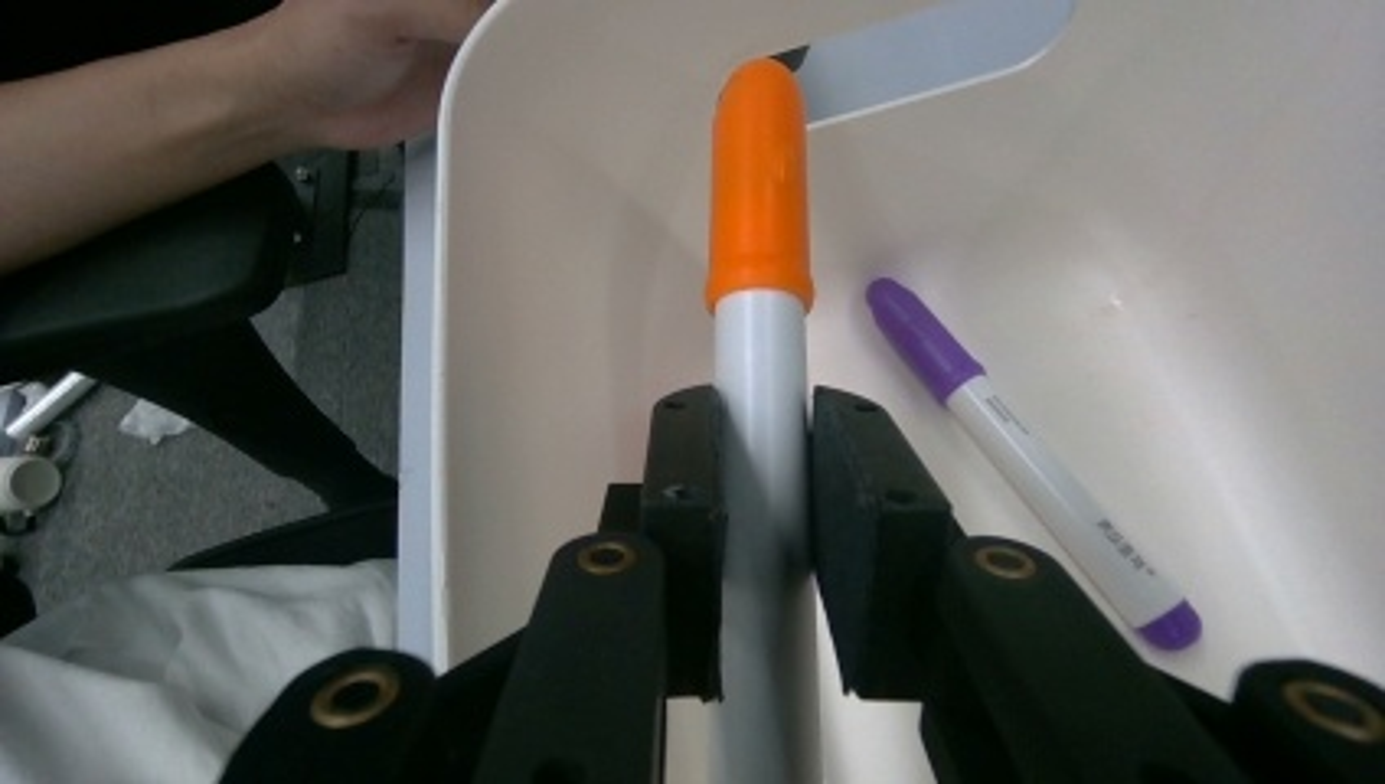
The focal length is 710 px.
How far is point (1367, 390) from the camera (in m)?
0.17
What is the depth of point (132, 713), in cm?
29.1
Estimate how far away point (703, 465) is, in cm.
8.3
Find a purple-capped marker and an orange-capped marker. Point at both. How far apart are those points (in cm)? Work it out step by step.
Purple-capped marker: at (1030, 475), depth ≈ 20.4 cm
Orange-capped marker: at (759, 197), depth ≈ 12.9 cm
Gap in the image plane ≈ 10.4 cm
Depth gap = 20.4 - 12.9 = 7.5 cm
Straight-line distance = √(gap in the image plane² + depth gap²) = √(10.4² + 7.5²) = 12.8 cm
